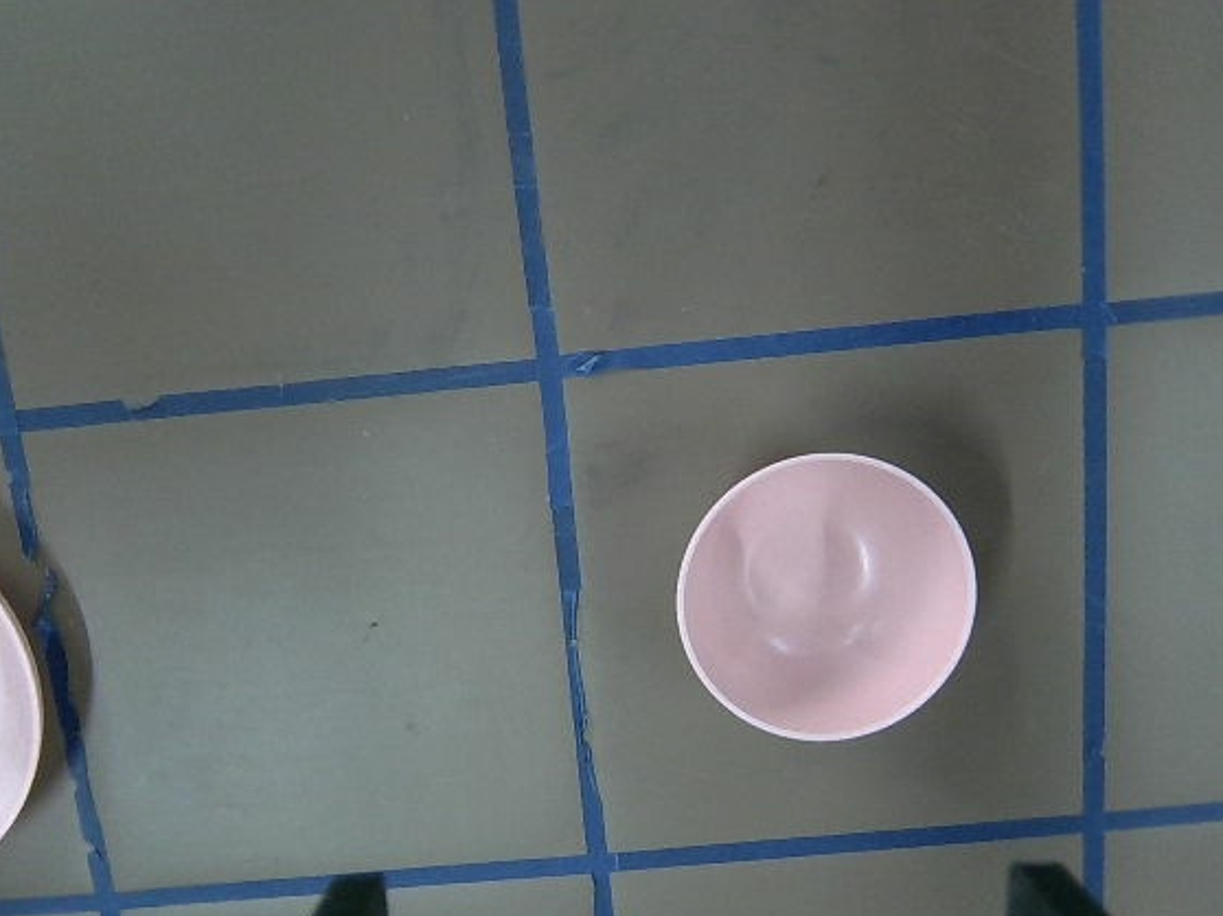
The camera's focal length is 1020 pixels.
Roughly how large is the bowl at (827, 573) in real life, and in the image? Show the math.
Real size ~ 11.7 cm
Edges: (678, 597), (974, 597)
Size in the image = 974 - 678 = 296 px
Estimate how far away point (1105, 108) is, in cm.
41.5
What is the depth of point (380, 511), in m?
0.454
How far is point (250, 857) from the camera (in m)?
0.489
